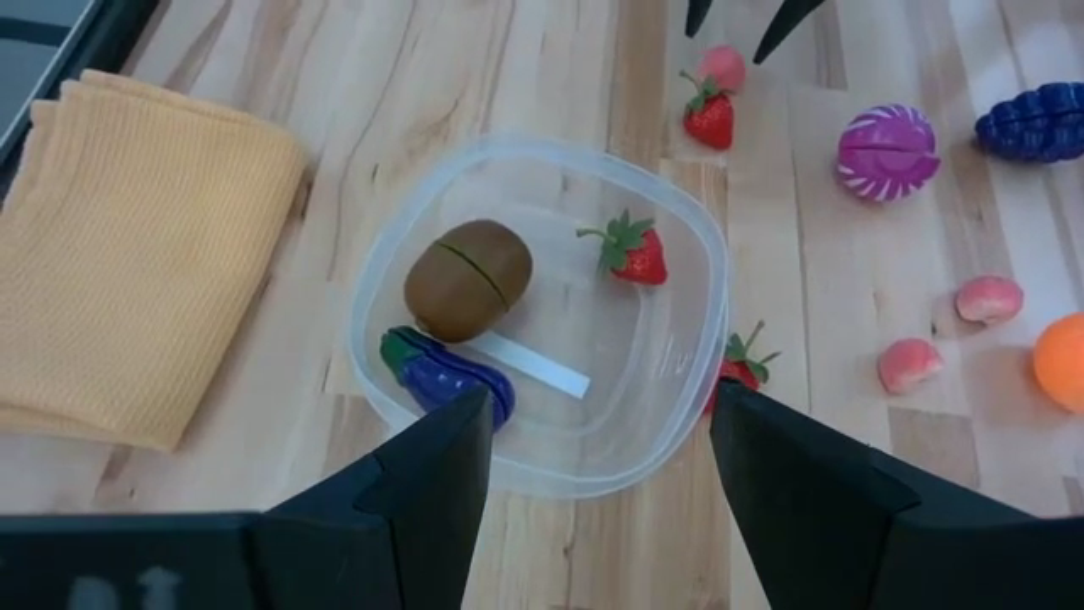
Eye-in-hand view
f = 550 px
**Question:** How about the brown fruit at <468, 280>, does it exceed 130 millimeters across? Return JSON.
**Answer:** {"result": false}

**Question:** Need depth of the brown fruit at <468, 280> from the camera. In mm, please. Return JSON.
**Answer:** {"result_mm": 257}

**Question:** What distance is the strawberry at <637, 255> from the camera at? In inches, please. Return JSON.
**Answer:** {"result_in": 11.4}

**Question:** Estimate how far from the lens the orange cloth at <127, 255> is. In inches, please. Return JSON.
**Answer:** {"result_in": 11.0}

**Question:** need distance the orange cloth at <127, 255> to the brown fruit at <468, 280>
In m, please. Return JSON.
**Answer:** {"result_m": 0.180}

